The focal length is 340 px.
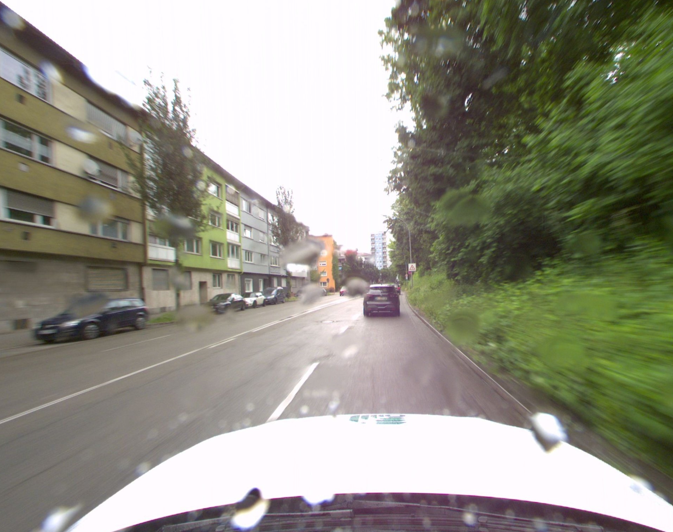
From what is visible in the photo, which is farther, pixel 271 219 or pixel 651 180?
pixel 271 219

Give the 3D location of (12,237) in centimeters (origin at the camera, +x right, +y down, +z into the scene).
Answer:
(-1329, -112, 1591)

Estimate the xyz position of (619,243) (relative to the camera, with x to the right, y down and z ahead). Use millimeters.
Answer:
(5503, -445, 6110)

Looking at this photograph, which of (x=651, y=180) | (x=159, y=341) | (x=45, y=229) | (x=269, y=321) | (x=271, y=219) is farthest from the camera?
(x=271, y=219)

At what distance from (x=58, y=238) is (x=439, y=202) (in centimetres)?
1786

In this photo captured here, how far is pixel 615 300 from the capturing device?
13.3 ft

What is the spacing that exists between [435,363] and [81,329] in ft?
43.2

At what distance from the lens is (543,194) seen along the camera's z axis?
8.57 metres

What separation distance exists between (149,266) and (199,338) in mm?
16151

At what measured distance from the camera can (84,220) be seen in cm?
1949

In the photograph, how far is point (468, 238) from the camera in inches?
406

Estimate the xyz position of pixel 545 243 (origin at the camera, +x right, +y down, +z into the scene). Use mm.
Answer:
(6375, -698, 9812)

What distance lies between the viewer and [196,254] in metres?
29.9

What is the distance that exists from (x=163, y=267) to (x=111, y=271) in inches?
179

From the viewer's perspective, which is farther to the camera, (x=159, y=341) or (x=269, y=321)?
(x=269, y=321)

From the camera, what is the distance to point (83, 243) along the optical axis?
760 inches

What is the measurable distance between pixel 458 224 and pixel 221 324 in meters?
10.7

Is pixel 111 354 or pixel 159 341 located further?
pixel 159 341

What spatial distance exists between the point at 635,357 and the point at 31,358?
39.4 ft

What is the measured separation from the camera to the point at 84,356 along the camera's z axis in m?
8.76

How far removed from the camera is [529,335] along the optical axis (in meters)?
4.61

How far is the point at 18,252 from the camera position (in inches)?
649

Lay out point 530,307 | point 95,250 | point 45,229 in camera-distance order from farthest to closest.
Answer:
point 95,250 > point 45,229 > point 530,307
